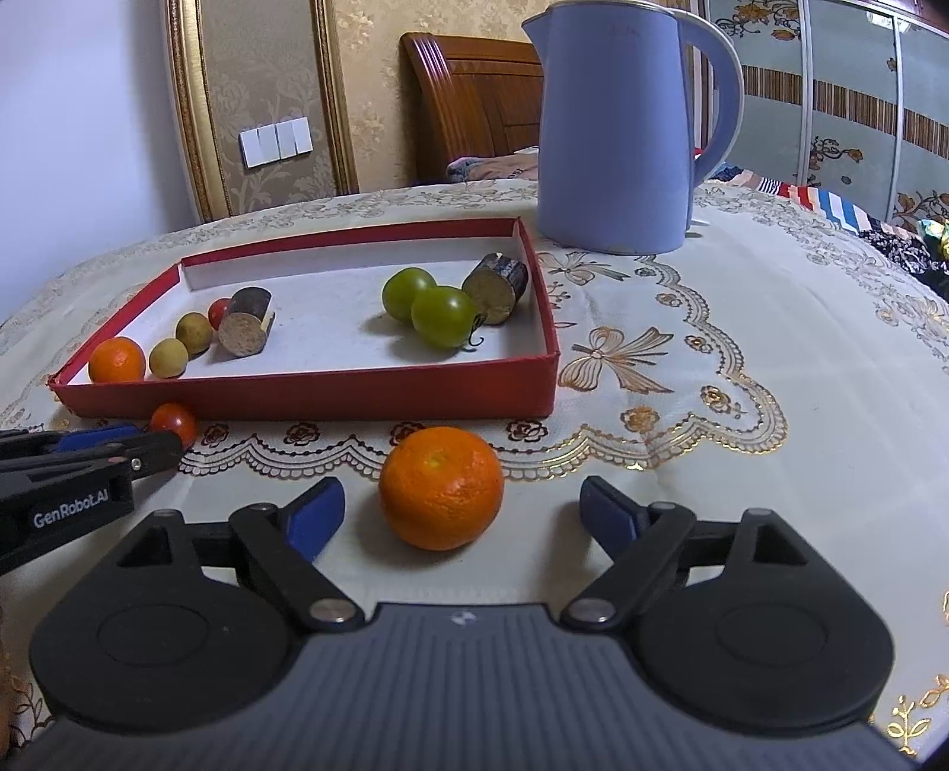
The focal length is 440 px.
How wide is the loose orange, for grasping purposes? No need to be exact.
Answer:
0.04 metres
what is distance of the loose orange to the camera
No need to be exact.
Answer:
0.13 metres
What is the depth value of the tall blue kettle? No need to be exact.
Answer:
0.31 metres
